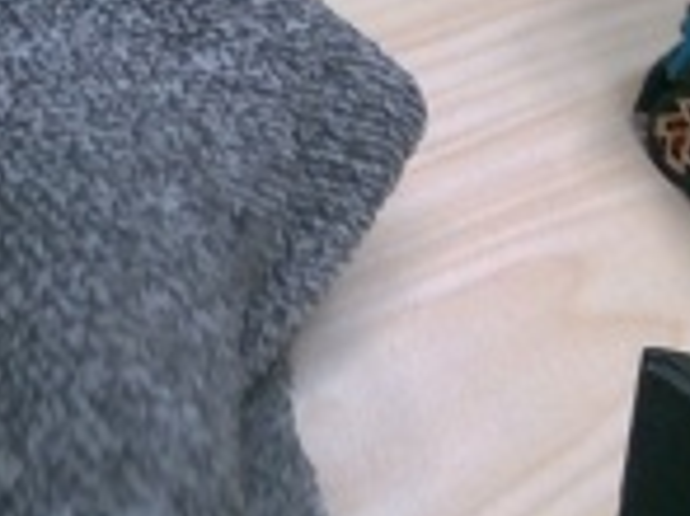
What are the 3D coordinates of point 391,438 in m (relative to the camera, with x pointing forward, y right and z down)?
(0.182, 0.008, 0.032)

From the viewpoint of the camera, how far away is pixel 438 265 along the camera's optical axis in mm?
205

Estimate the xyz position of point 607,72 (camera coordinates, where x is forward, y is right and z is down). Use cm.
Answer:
(24.9, 5.8, -4.1)

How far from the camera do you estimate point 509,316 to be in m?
0.20

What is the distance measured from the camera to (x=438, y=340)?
19.6 cm

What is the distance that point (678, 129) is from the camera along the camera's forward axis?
0.23m

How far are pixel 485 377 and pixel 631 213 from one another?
0.185 ft

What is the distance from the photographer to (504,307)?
0.672 feet

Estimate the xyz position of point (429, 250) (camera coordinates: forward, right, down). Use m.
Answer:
(0.206, 0.016, -0.001)

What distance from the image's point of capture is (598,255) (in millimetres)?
219

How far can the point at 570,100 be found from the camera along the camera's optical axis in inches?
9.45

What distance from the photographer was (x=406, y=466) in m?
0.18

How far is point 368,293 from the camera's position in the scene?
196 millimetres

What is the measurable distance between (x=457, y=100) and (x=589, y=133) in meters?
0.03
